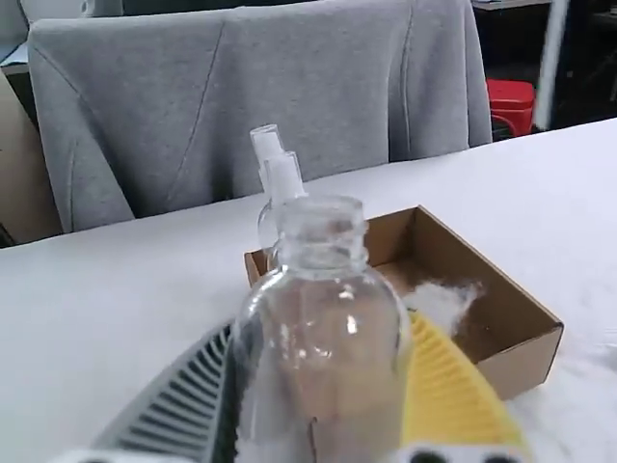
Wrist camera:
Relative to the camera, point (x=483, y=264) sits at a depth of 301 millimeters.
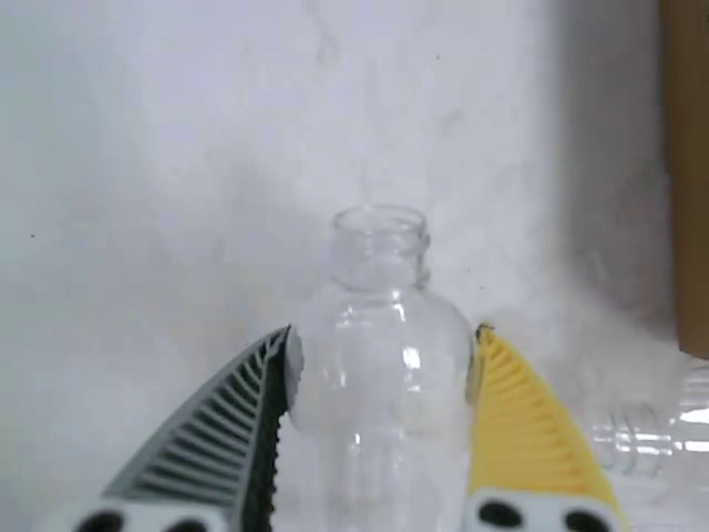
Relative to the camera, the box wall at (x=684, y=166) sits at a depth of 154 millimeters.
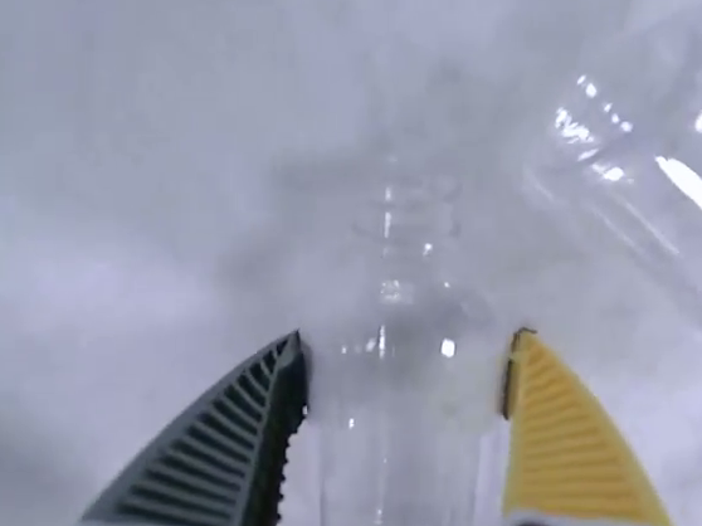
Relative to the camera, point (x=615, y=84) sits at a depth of 124 millimeters.
